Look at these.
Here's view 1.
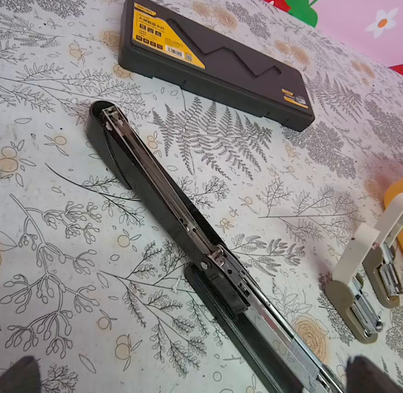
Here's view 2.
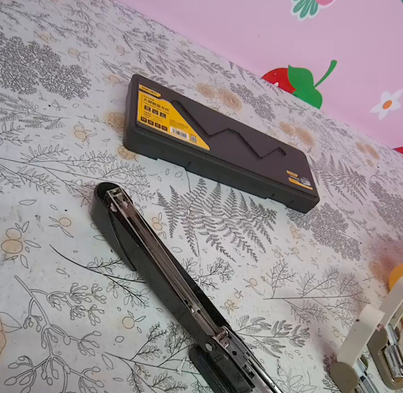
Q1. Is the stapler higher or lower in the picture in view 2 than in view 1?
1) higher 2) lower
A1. 2

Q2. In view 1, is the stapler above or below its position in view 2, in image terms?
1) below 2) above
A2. 2

